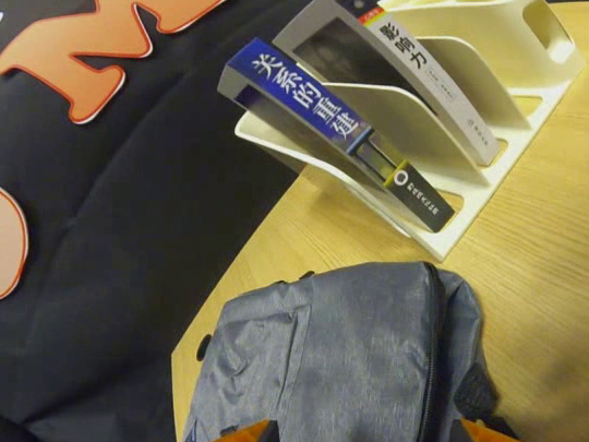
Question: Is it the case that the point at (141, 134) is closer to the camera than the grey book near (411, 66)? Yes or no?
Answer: No

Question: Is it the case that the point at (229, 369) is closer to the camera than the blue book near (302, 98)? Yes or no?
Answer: No

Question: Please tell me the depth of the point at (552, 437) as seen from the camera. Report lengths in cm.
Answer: 12.2 cm

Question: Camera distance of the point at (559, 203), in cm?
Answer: 22.0 cm

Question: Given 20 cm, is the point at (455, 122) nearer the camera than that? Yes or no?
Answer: No

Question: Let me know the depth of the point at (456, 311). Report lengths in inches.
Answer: 8.6 in

